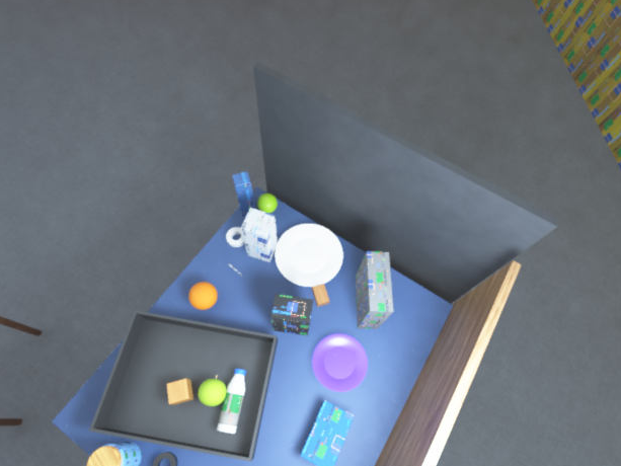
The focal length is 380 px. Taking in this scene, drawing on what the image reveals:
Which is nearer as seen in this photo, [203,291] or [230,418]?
[230,418]

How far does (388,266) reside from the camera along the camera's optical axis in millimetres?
1013

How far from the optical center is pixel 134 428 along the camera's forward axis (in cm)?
101.0

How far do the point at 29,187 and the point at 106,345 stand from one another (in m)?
1.06

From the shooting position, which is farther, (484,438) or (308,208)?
(484,438)

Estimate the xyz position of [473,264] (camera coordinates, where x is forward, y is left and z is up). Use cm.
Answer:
(107.8, -46.0, -9.0)

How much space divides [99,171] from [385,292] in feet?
6.48

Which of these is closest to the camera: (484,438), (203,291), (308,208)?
(203,291)

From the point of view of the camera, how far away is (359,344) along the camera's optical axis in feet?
3.66

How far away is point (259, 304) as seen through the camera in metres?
1.17

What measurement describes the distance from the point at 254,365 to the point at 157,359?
10.73 inches

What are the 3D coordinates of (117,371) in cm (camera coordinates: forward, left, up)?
(101.4, 50.6, -36.2)

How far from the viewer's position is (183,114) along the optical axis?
8.098 feet

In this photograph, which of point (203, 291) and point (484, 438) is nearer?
point (203, 291)

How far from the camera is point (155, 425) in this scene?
1.01 metres

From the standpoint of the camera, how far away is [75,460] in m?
1.63

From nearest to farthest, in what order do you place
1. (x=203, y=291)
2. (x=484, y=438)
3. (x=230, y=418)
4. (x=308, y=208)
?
(x=230, y=418) → (x=203, y=291) → (x=308, y=208) → (x=484, y=438)

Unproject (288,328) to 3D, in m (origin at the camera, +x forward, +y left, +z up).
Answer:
(1.081, 0.062, -0.269)

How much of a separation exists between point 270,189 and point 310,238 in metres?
0.30

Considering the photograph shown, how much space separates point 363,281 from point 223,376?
470mm

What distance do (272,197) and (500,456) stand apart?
1539 millimetres

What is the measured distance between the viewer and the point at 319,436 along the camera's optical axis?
0.97 meters

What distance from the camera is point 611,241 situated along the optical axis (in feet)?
7.22
